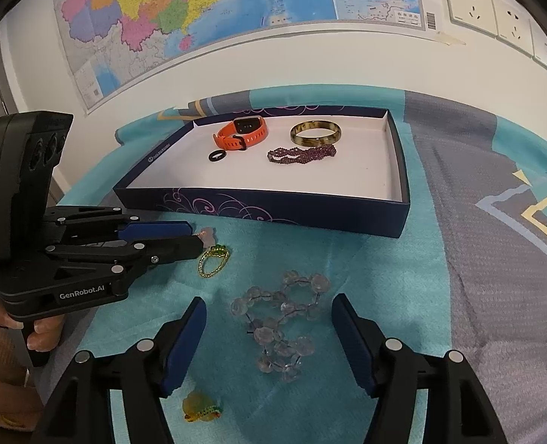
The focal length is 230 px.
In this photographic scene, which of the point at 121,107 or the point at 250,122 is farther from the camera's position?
the point at 121,107

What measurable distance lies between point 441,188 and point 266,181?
167 millimetres

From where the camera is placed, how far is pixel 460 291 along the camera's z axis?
104mm

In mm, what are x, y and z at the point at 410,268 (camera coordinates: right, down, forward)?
(87, 27, 125)

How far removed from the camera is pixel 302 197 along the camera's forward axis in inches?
5.78

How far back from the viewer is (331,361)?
0.098m

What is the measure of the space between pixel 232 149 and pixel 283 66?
0.187 metres

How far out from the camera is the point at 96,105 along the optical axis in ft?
1.616

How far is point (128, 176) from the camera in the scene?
0.807ft

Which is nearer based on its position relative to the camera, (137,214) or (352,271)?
(352,271)

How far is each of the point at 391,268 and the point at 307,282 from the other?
0.178 feet

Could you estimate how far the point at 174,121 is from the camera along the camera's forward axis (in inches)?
17.36

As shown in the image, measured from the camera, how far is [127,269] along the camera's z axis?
106 millimetres

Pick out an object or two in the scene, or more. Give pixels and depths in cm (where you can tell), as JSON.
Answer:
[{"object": "crystal strand", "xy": [281, 321]}, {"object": "box", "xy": [266, 208], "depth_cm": 16.6}, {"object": "watch", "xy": [243, 132]}, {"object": "bangle", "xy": [315, 135]}]

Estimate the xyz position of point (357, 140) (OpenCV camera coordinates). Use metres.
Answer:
(0.097, -0.096, 0.245)

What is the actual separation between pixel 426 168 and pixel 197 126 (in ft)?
1.097

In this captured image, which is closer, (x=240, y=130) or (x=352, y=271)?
(x=352, y=271)

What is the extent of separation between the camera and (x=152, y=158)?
280mm
